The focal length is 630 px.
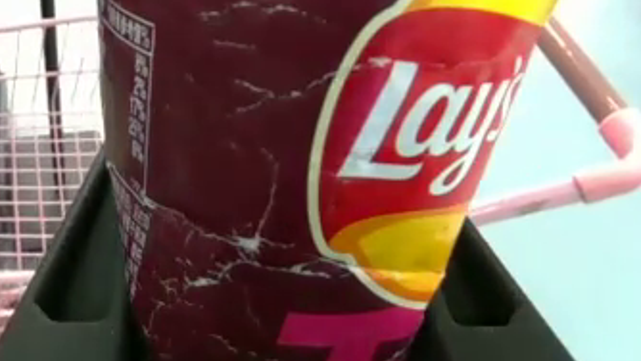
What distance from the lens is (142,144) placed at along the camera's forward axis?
65 mm

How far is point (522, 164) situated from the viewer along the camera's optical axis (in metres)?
1.95

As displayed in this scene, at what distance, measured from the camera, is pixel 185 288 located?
72 millimetres

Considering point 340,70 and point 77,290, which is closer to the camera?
point 340,70

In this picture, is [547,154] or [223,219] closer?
[223,219]

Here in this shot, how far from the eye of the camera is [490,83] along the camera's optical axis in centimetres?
6.3

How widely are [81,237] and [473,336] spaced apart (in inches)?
2.18

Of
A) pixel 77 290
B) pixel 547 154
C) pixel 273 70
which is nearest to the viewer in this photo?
pixel 273 70

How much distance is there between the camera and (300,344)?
2.95 inches

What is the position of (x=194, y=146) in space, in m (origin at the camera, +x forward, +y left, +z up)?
(0.061, 0.013, 0.003)

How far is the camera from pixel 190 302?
0.07 m

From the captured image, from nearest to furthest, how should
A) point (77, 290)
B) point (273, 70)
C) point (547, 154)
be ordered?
point (273, 70)
point (77, 290)
point (547, 154)

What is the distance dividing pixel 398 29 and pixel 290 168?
0.02 meters

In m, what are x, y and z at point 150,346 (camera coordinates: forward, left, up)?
(0.080, 0.022, -0.022)

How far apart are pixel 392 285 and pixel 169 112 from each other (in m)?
0.03

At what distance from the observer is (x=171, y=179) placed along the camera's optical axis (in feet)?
0.21

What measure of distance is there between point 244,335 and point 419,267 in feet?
0.07

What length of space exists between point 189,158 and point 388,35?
0.02 m

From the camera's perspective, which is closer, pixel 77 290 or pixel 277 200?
pixel 277 200

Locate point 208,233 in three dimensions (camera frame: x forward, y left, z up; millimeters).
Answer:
(66, 12, -6)

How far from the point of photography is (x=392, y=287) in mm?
74

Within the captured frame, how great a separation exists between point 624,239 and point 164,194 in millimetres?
1992

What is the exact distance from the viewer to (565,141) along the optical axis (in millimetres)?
2055
